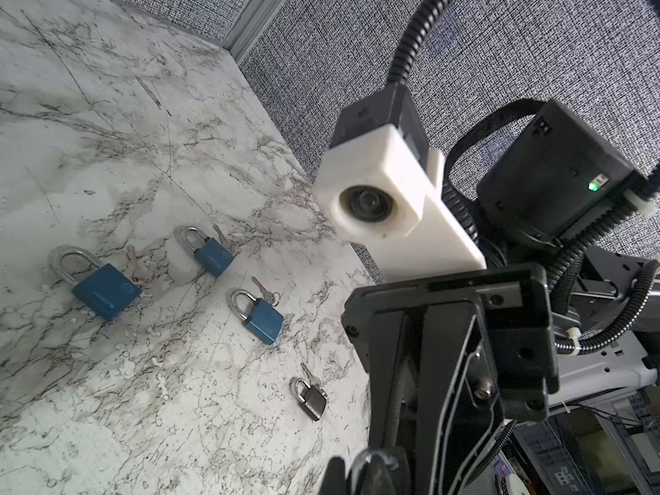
- In a mirror-image copy of this photo, is the small dark padlock at pixel (x=311, y=396) to the left or right of the blue padlock at pixel (x=210, y=254)?
a) left
b) right
- a
- A person facing toward the camera: which side of the small dark padlock at pixel (x=311, y=396) is the blue padlock at pixel (x=210, y=254) on for them, left or right?
a) left
b) right
- b
- If the items were listed from top to bottom as they appear in the image, would the small dark padlock at pixel (x=311, y=396) come before the blue padlock at pixel (x=210, y=254)?
a) no
b) yes
- a
- After applying np.flipud to the image, which would appear higher, the small dark padlock at pixel (x=311, y=396) or the blue padlock at pixel (x=210, y=254)?
a) the blue padlock
b) the small dark padlock
- b
